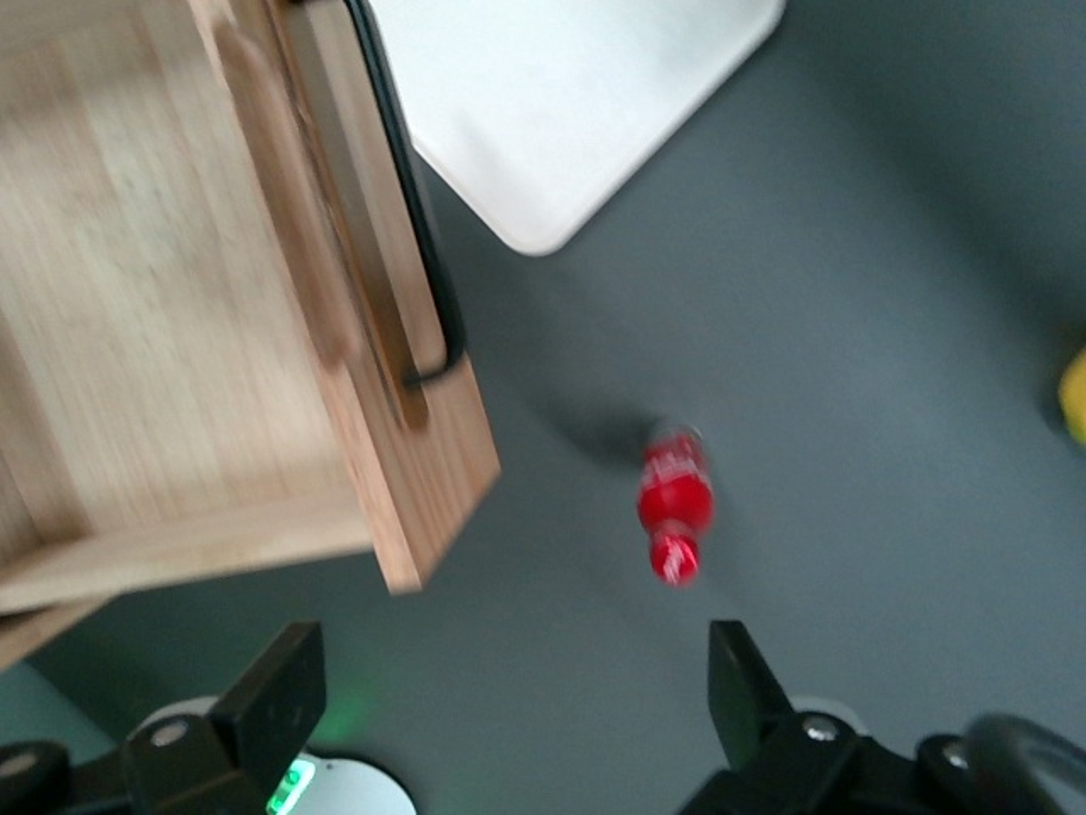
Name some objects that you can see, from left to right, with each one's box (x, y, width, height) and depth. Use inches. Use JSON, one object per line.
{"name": "wooden drawer box", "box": [0, 0, 497, 662], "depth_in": 14.0}
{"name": "white board", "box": [370, 0, 414, 255], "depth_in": 19.6}
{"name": "red soda bottle", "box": [638, 424, 76, 162], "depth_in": 16.2}

